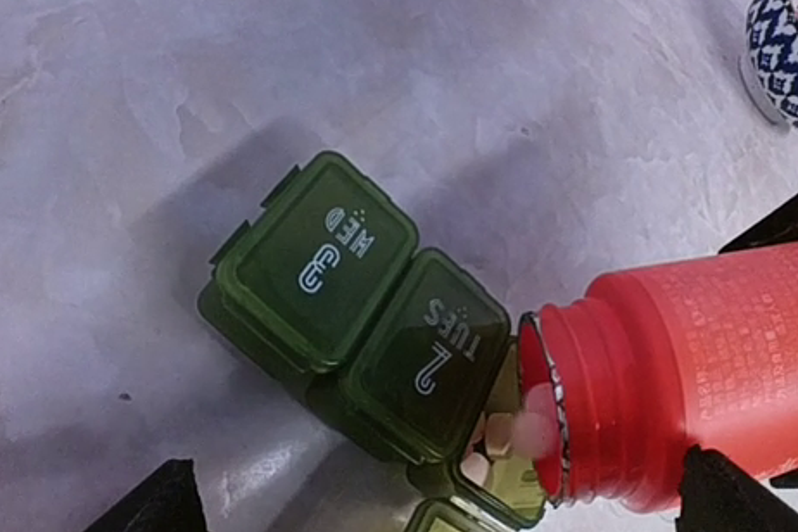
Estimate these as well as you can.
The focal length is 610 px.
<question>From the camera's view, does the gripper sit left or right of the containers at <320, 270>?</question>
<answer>right</answer>
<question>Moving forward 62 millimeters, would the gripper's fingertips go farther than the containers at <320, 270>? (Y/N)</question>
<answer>Y</answer>
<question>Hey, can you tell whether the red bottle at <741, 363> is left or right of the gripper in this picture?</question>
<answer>right</answer>
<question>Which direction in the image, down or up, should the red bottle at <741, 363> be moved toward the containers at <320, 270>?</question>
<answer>up</answer>
